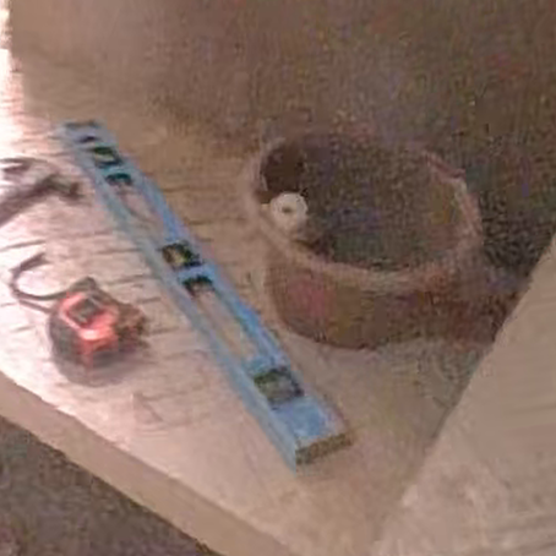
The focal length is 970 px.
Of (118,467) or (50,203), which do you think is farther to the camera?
(50,203)

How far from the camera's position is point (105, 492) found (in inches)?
56.06

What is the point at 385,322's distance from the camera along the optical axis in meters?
1.111

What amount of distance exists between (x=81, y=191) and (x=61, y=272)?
6.74 inches

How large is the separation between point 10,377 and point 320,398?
33.3 cm

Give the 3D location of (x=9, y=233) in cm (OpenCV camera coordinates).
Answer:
(-33.8, -5.6, 120.1)

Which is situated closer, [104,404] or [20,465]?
[104,404]

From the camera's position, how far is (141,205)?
1286 mm

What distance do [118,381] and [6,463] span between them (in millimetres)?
446

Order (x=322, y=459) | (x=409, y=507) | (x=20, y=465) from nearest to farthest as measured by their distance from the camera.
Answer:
1. (x=409, y=507)
2. (x=322, y=459)
3. (x=20, y=465)

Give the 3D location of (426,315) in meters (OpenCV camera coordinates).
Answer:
(0.167, 0.041, 1.112)

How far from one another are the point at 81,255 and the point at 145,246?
0.080 m

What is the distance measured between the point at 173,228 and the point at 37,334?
25.2cm

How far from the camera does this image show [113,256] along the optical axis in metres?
1.202

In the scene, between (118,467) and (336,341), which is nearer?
(118,467)

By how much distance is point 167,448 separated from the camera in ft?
3.206

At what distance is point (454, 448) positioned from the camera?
76.5 centimetres

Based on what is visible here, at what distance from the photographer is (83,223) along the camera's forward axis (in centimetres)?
124.1

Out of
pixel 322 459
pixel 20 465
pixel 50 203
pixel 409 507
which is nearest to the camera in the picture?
pixel 409 507

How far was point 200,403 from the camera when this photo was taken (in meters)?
1.028

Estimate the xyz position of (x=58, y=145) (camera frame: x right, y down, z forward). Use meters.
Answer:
(-0.320, -0.193, 1.387)

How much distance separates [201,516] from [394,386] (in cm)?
25.3

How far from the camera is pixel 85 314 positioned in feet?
3.421
